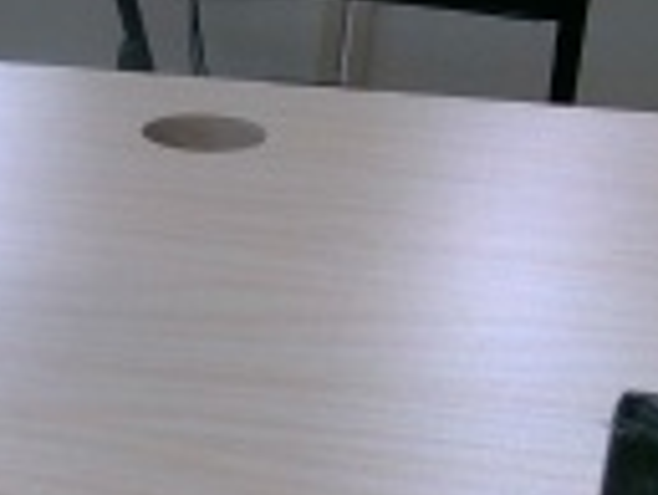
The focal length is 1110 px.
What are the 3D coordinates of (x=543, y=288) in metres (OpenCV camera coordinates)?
(0.058, 0.013, 0.338)

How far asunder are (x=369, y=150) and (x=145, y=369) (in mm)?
198

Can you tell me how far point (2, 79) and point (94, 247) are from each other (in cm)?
19.6

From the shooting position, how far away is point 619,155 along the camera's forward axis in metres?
0.47

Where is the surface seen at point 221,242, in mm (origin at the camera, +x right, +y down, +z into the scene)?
(-34, -2, 347)

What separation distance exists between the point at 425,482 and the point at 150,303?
3.92 inches

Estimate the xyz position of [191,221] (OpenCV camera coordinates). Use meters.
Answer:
(-0.045, -0.008, 0.360)

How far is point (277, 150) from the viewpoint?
437 millimetres

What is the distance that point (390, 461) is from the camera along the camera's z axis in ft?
0.80

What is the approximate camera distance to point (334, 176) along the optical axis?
0.41 m

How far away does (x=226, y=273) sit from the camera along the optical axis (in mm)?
326

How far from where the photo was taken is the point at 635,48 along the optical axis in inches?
63.56

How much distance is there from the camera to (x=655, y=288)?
13.74 inches

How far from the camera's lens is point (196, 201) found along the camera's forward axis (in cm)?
37.9

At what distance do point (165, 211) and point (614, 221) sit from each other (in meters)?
0.15

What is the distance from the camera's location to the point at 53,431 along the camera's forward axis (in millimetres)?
238

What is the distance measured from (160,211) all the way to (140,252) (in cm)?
3.4
